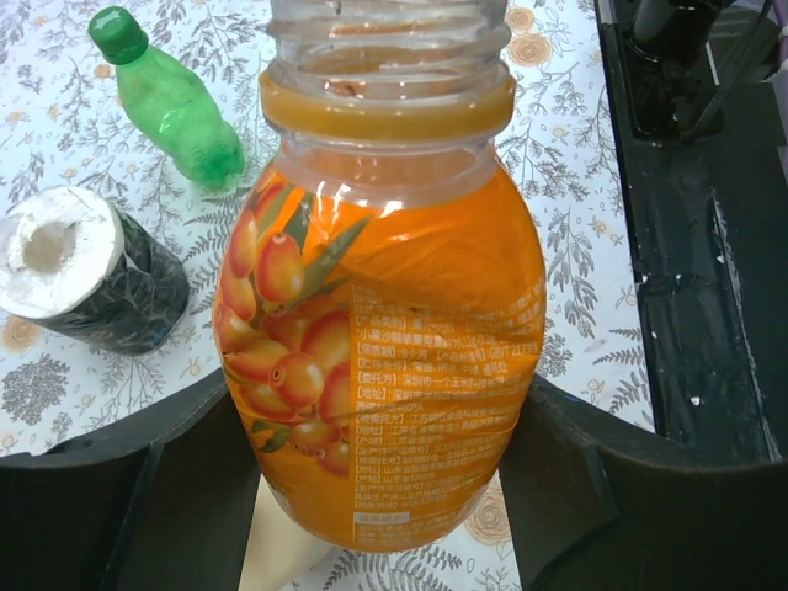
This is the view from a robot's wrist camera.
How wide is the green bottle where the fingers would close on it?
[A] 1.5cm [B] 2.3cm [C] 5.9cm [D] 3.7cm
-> [C]
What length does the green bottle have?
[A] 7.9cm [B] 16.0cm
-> [B]
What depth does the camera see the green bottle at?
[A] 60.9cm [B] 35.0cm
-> [B]
